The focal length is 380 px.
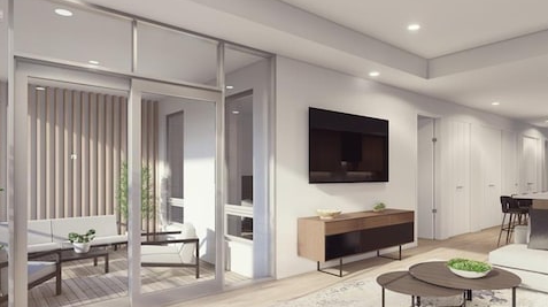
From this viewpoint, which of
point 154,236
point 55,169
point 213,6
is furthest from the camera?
point 55,169

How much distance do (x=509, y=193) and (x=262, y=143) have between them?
24.0 ft

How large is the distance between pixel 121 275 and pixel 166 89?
6.89 feet

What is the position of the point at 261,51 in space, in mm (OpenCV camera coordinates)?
(-129, -1140, 4349)

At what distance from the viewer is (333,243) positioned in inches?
169

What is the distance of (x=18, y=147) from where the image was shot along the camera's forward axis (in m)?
3.00

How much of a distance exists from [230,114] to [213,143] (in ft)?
1.62

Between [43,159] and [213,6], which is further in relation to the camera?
[43,159]

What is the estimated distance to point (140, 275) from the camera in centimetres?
349

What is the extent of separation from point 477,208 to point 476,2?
5.34 metres

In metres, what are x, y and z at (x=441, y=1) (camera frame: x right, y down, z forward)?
(1.60, -1.44, 3.56)

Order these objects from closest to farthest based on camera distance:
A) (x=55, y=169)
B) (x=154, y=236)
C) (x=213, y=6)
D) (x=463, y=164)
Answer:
(x=213, y=6), (x=154, y=236), (x=55, y=169), (x=463, y=164)

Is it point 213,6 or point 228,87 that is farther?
point 228,87

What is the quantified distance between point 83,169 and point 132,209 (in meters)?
2.10

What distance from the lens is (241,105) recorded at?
4580mm

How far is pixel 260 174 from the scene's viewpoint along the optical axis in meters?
4.47

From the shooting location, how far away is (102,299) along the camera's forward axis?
142 inches

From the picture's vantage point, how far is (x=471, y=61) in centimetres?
483

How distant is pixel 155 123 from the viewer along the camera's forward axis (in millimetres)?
4232

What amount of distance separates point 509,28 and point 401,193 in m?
2.76

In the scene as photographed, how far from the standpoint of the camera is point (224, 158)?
163 inches

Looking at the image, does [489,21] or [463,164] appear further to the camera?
[463,164]

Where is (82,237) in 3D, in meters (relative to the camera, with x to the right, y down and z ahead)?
(-2.06, 0.91, 4.27)
